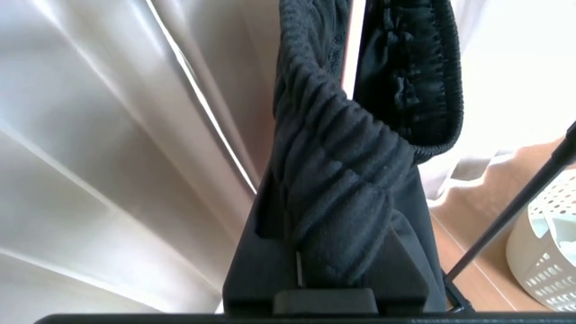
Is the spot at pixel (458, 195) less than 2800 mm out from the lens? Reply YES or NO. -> YES
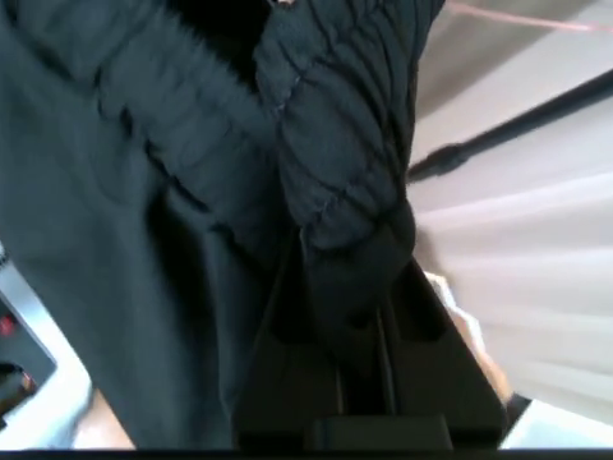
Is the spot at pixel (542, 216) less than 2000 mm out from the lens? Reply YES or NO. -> YES
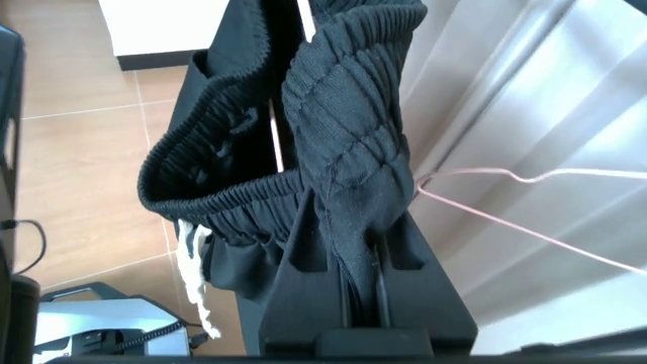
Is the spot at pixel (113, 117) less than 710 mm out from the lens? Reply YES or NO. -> NO
